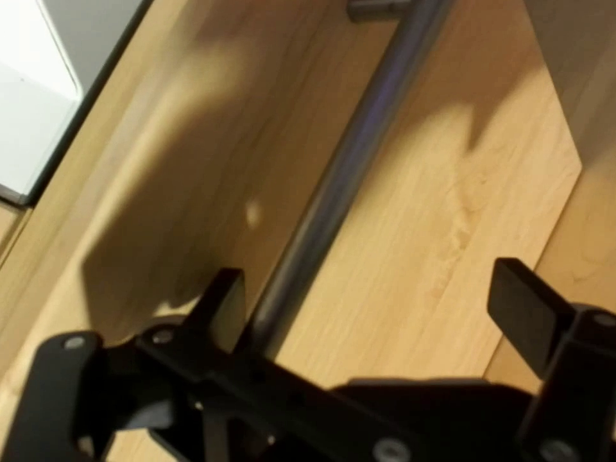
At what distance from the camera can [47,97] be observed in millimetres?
233

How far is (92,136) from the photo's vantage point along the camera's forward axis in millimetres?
241

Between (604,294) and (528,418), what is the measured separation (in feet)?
0.838

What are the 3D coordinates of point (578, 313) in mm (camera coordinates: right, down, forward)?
(70, 22, 127)

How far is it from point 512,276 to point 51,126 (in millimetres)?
224

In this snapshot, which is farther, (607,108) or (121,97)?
(607,108)

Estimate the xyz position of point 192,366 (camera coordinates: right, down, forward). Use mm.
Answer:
(-25, 30, 101)

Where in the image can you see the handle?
(346, 174)

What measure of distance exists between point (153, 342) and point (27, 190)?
0.554ft

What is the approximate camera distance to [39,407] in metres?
0.084

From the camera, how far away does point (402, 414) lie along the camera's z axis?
0.088 m

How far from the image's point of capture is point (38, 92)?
0.231m

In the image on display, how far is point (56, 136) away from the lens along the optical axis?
0.237m

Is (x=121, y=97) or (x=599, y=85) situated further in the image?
(x=599, y=85)

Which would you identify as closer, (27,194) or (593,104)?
(27,194)

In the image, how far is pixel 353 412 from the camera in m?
0.078

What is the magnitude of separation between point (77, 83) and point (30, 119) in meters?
0.030

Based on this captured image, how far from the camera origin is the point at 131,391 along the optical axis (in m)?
0.106
